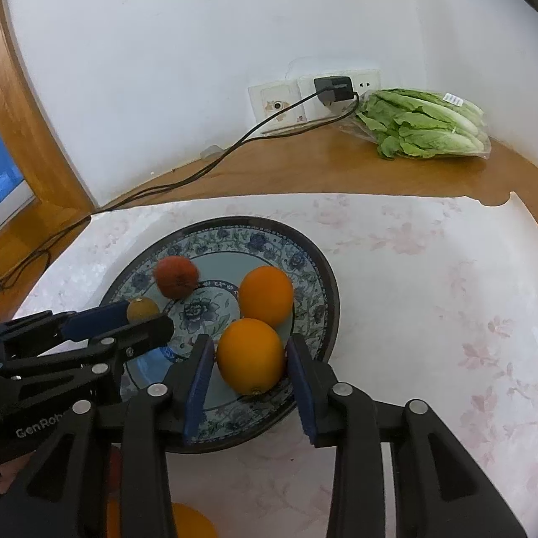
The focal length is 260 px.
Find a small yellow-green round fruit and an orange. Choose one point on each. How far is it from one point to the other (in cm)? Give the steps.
Small yellow-green round fruit: pixel (140, 308), depth ≈ 16.2 cm
Orange: pixel (266, 289), depth ≈ 13.7 cm
Difference in the image plane ≈ 8.4 cm
Depth difference = 16.2 - 13.7 = 2.5 cm
Straight-line distance = sqrt(difference in the image plane^2 + depth difference^2) = sqrt(8.4^2 + 2.5^2) = 8.8 cm
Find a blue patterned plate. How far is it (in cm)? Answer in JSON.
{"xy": [226, 247], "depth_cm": 20.7}
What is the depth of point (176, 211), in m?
0.300
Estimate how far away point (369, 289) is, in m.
0.153
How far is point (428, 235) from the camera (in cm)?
16.6
